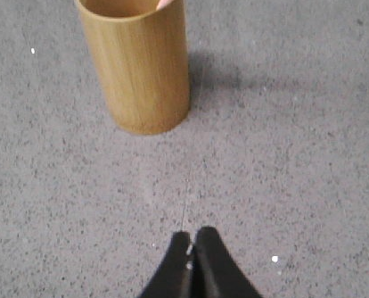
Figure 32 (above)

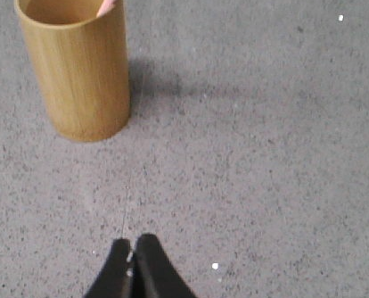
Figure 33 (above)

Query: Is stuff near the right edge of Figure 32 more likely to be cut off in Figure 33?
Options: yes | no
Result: no
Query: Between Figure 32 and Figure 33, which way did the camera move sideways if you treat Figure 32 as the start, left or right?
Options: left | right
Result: right
